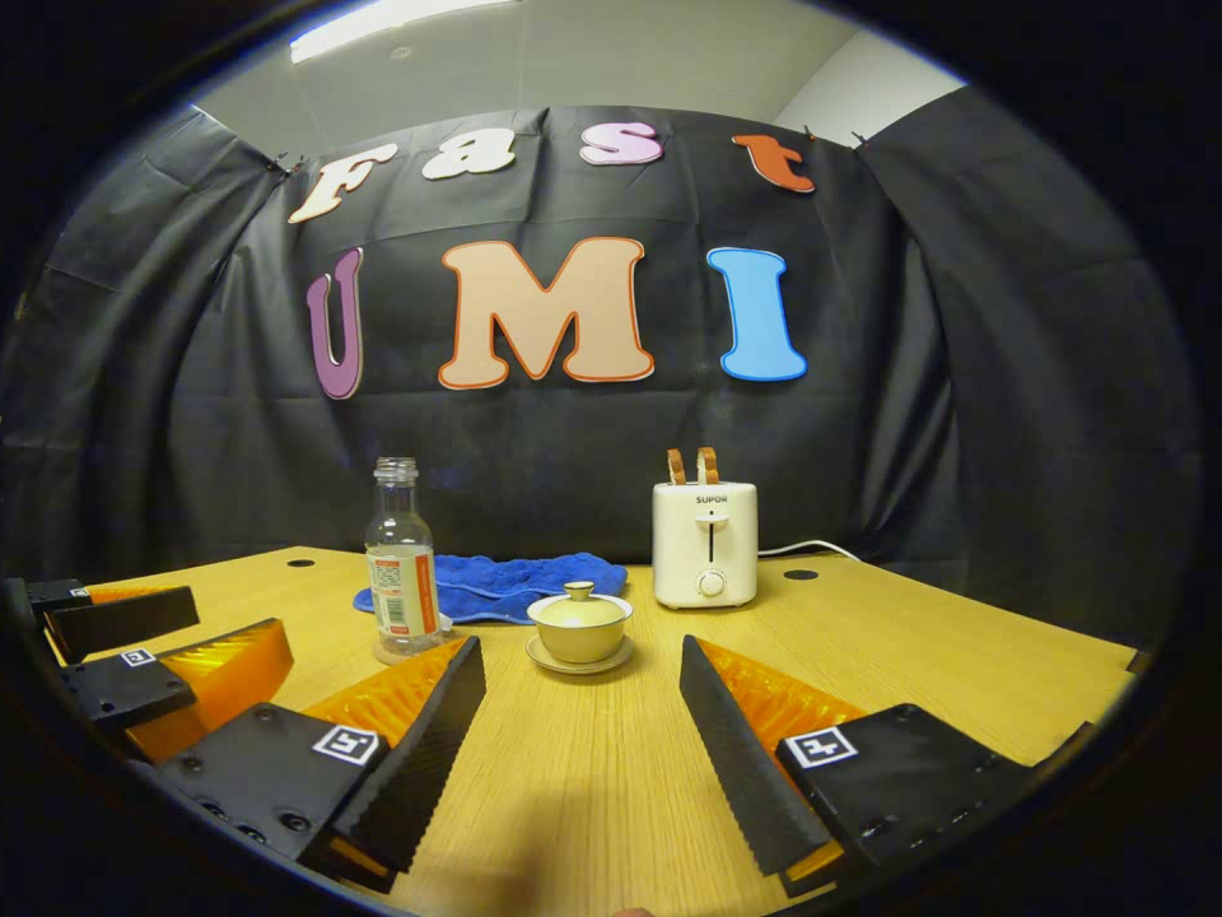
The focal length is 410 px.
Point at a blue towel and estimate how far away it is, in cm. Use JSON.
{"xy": [489, 590], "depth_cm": 48.7}
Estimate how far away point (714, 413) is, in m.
0.676
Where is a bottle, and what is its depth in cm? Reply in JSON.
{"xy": [399, 533], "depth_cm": 31.9}
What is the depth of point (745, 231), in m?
0.654
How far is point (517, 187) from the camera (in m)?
0.646
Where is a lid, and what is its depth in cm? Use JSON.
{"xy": [579, 609], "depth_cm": 31.8}
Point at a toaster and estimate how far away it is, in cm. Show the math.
Pixel: (704, 513)
Edges: (653, 527), (756, 527)
Apparent size = 756 - 653 = 103 px
Actual size ≈ 12.5 cm
Depth = focal length × actual size / apparent size = 410 × 12.5 / 103 = 49.8 cm
